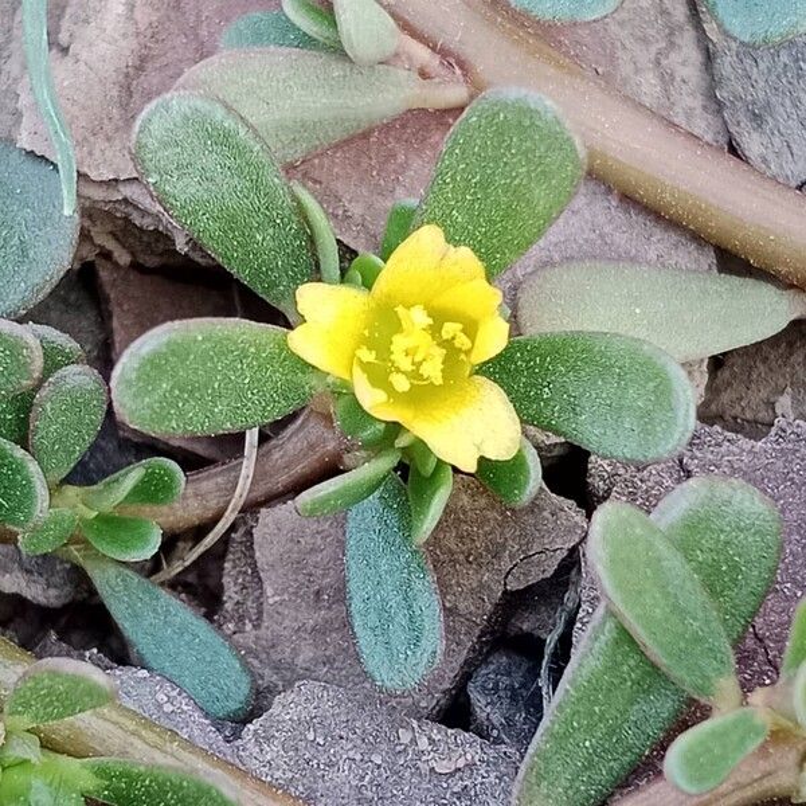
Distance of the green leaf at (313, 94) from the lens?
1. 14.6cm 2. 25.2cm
1.

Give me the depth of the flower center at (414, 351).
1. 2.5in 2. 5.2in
2.

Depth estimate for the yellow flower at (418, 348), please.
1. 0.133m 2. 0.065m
1.

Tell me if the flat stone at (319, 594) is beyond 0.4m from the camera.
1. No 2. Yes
1.

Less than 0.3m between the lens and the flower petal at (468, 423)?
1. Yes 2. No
1.

